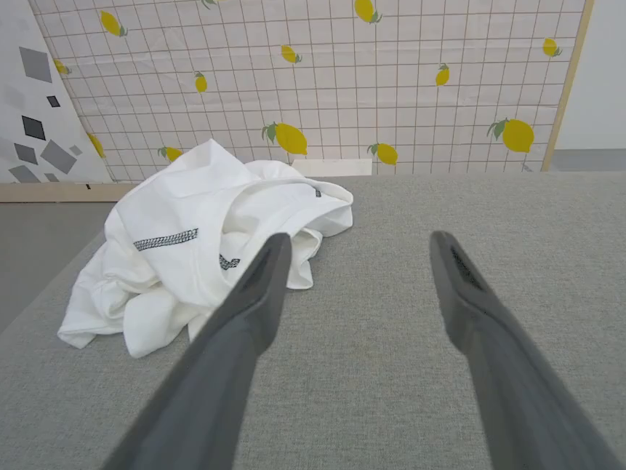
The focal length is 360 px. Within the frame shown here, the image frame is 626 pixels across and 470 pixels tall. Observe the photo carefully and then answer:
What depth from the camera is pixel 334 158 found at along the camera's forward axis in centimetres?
97.0

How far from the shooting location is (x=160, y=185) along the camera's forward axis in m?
0.29

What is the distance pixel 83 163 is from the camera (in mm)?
1102

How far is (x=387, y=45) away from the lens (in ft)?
2.52

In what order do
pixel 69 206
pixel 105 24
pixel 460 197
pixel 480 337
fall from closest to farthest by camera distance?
pixel 480 337 → pixel 460 197 → pixel 105 24 → pixel 69 206

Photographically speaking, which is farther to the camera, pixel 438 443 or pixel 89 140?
pixel 89 140

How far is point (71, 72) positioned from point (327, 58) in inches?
25.95

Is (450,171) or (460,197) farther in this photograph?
(450,171)

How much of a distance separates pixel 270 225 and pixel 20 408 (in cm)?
21.3

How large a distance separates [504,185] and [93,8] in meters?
0.96

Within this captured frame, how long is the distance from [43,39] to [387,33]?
2.733 feet

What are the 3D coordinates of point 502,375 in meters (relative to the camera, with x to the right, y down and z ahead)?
(0.035, 0.026, 0.063)

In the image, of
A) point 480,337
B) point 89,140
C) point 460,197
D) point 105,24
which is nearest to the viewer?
point 480,337

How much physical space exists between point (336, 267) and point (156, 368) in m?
0.15

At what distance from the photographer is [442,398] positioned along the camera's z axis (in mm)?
210

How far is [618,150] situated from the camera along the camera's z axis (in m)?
0.98

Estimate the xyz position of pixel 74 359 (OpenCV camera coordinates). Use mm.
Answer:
(-179, 93, 283)

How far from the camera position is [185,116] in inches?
37.67

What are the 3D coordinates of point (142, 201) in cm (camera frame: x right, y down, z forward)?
(-13.3, -2.7, 29.0)

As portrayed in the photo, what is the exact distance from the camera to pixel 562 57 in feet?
2.35

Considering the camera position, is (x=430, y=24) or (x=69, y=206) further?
(x=69, y=206)

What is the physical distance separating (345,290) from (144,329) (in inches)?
5.79

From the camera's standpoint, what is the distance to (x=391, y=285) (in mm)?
282
